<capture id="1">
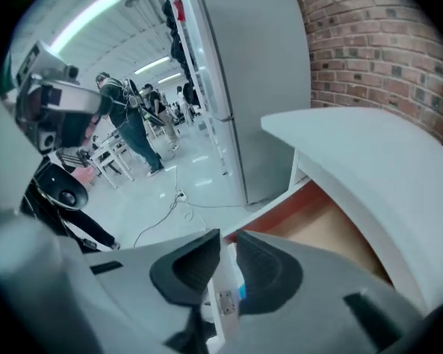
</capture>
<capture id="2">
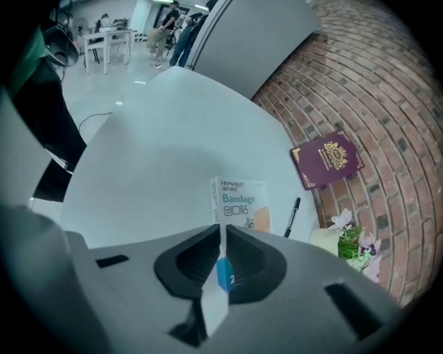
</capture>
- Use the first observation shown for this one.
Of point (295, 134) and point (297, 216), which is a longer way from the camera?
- point (297, 216)
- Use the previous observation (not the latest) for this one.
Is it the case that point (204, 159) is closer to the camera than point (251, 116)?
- nope
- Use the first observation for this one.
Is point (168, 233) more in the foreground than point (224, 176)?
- yep
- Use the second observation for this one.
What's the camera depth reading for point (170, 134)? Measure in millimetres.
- about 156 mm
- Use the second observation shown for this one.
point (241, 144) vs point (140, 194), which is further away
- point (241, 144)
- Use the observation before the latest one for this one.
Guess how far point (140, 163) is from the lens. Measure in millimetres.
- about 2401 mm
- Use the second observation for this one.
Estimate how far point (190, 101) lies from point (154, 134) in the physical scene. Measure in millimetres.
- about 139 mm
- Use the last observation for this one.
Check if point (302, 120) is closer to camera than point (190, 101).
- nope
